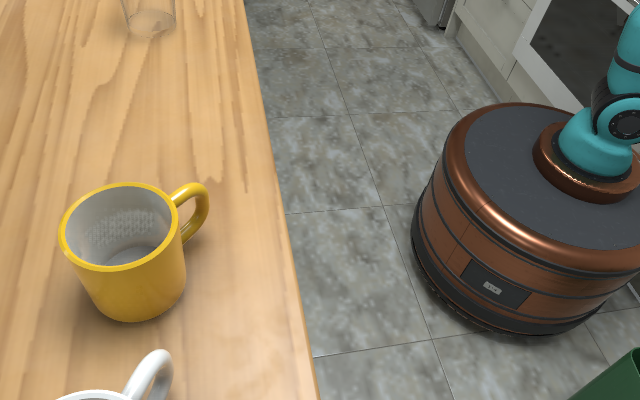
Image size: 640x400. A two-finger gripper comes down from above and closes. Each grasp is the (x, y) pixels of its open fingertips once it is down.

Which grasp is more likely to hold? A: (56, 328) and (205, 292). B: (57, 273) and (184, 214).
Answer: B

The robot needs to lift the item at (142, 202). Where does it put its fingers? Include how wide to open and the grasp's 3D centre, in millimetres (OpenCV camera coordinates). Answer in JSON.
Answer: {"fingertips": [[58, 273], [193, 228]], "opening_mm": 90, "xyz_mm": [-131, 34, 319]}

